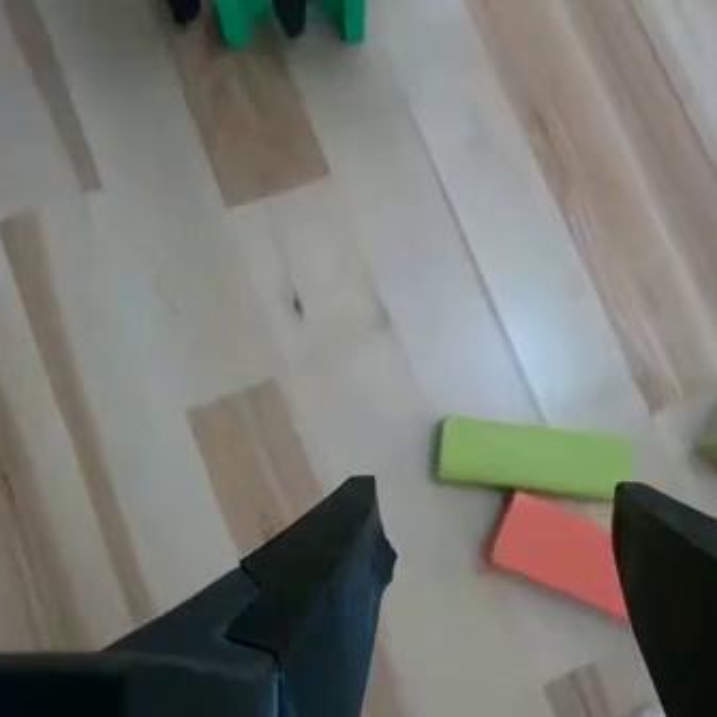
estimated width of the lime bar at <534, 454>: 0.025 m
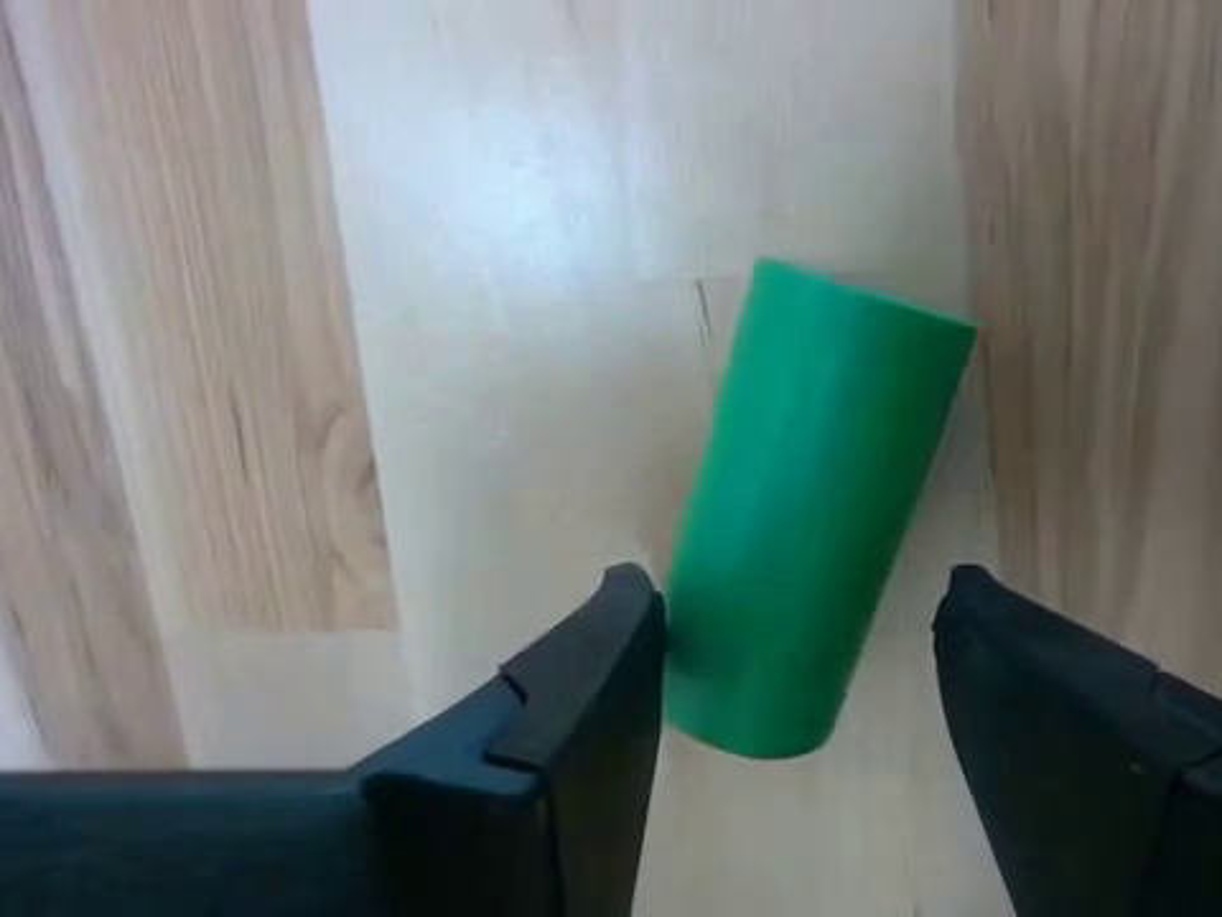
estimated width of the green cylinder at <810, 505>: 0.027 m
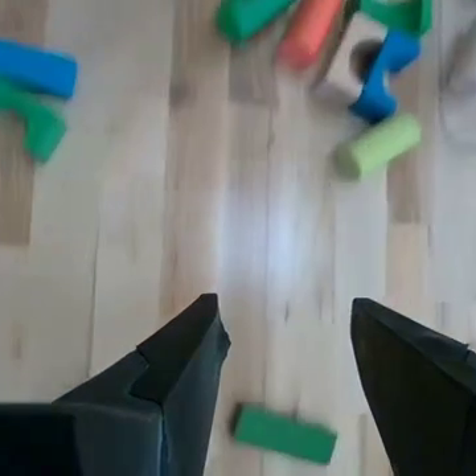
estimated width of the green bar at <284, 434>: 0.026 m
